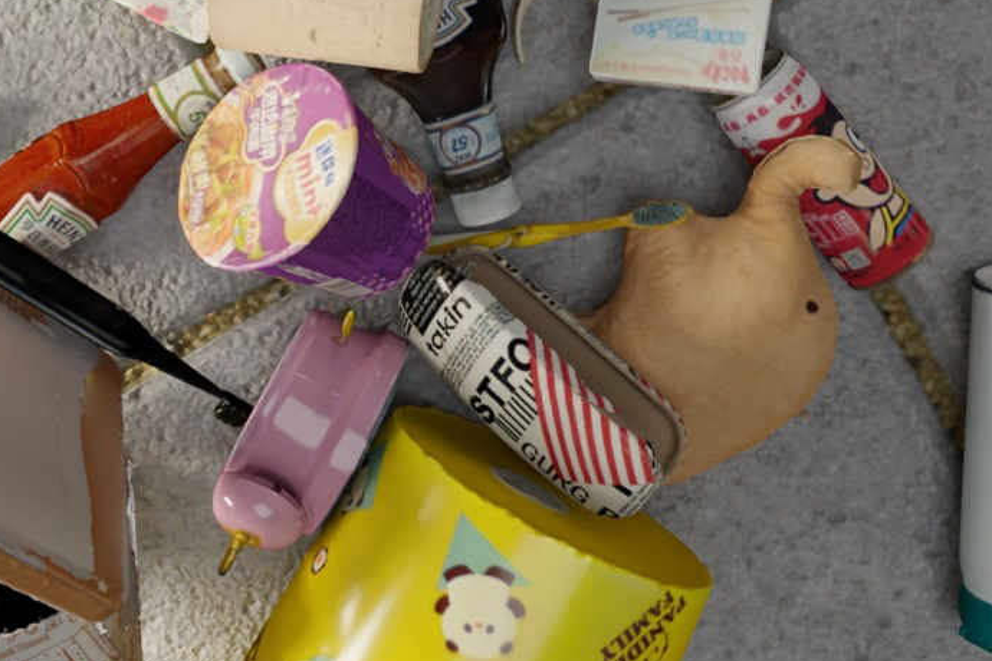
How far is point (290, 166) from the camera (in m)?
0.634
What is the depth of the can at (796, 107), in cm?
71.3
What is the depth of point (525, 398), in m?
0.645
